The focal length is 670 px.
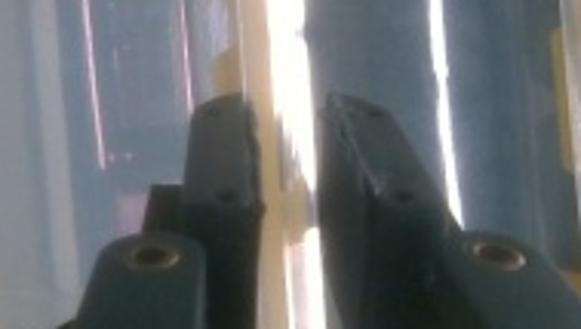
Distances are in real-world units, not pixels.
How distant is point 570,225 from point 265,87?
12.5 cm

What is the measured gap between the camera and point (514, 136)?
7.31 inches

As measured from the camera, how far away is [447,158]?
0.601ft

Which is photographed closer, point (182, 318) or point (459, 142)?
point (182, 318)

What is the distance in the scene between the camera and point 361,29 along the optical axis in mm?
175

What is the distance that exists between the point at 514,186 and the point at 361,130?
0.360ft

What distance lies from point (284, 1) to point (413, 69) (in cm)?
9.4

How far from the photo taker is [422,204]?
3.00 inches

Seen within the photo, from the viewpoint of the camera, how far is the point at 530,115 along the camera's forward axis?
0.608 ft

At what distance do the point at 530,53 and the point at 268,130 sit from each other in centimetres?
11.7

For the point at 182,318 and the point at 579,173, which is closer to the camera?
the point at 182,318

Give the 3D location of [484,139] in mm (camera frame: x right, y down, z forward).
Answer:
(51, -7, 184)

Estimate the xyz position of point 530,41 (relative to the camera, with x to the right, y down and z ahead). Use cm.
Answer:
(6.4, -3.3, 18.3)

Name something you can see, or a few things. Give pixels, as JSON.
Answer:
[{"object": "drawer", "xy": [23, 115]}]

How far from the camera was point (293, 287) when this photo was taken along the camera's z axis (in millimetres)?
88

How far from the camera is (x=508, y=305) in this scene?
6.7cm

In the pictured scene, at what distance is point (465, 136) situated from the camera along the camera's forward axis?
184 millimetres
